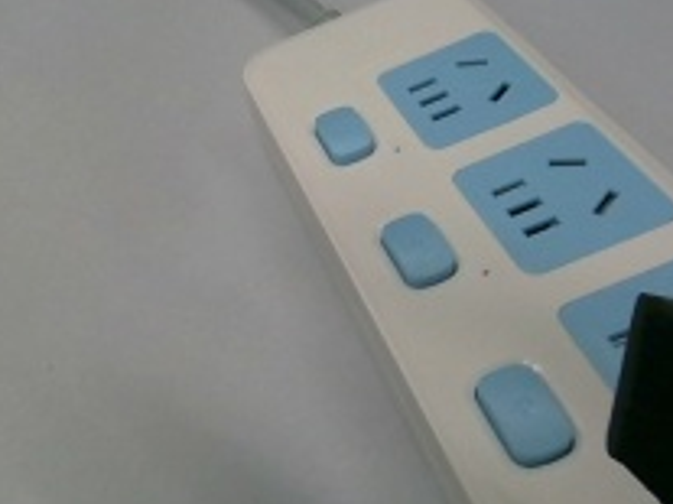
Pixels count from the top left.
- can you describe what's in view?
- a power strip lies at an angle on a plain surface, with a row of switches next to its sockets. part of a dark object pokes in at the right edge and covers some of one socket. a cable end shows at the top of the strip.
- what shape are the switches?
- they're rectangular with rounded corners.
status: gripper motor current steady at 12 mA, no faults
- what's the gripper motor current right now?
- 12 mA
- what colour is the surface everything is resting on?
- the surface is a plain grey.
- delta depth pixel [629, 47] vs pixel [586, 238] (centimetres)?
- 7.4 cm.
